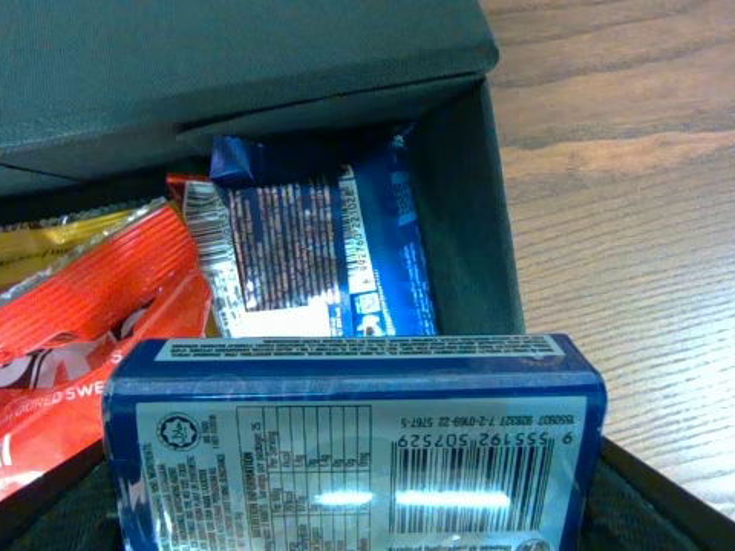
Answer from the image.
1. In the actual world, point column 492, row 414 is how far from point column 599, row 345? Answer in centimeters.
18.3 centimetres
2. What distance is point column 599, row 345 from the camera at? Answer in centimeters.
23.4 centimetres
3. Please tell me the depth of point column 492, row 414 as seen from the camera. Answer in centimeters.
7.4 centimetres
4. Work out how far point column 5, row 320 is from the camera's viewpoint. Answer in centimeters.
12.2 centimetres
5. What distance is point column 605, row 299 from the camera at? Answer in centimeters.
23.1 centimetres
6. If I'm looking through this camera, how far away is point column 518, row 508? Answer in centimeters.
8.0 centimetres
